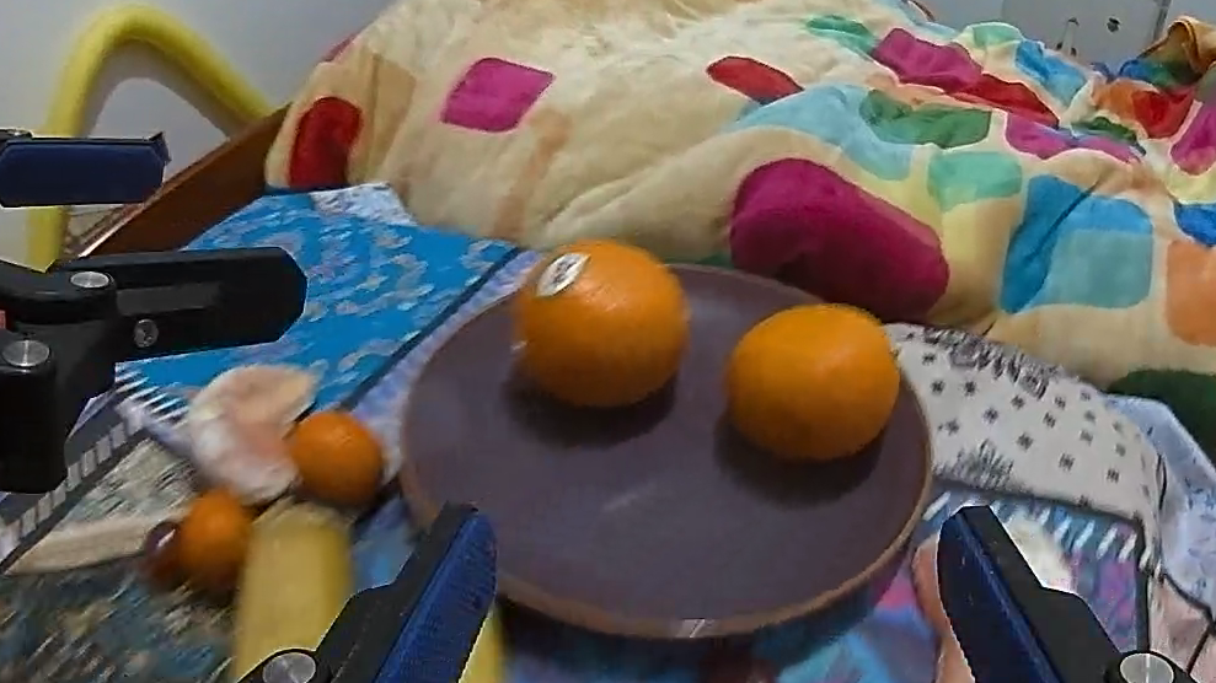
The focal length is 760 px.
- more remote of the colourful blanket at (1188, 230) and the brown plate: The colourful blanket
